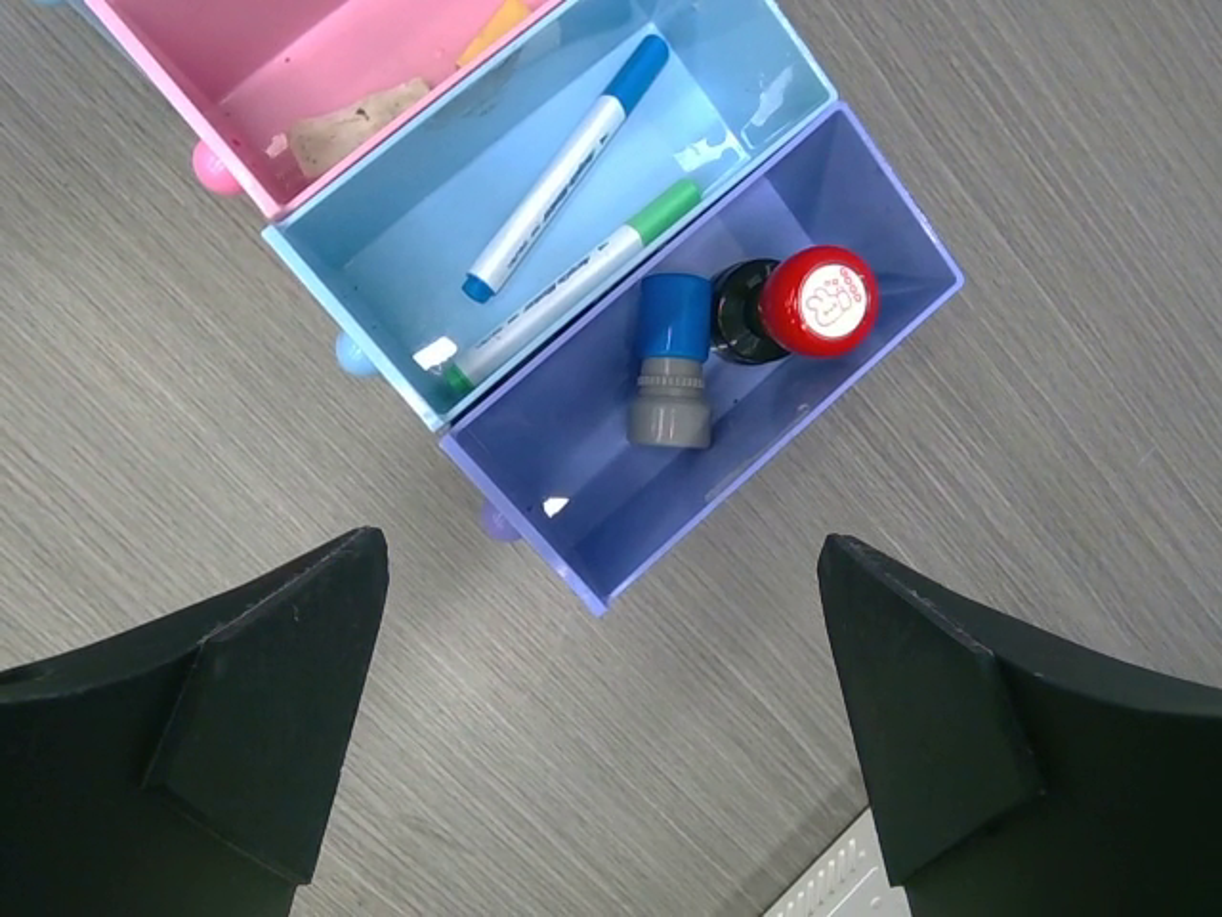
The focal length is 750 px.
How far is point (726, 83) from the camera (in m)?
0.279
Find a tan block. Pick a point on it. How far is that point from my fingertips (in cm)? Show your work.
Where the fingertips would meet: pixel (599, 548), depth ~ 14.9 cm
Tan block: pixel (350, 127), depth ~ 26.5 cm
Ahead = object depth - fingertip depth = 26.5 - 14.9 = 11.6 cm
Right of the fingertips ~ -9.1 cm
Down from the fingertips ~ -13.6 cm
Total distance = sqrt(ahead**2 + right**2 + down**2) = sqrt(11.6**2 + (-9.1)**2 + (-13.6)**2) = 20.1 cm
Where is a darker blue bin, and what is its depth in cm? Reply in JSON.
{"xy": [573, 488], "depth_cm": 30.1}
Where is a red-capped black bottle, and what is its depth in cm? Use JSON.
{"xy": [802, 306], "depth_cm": 23.3}
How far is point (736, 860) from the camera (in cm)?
32.9
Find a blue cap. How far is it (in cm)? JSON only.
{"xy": [568, 169], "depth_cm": 28.0}
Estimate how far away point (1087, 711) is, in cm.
6.6
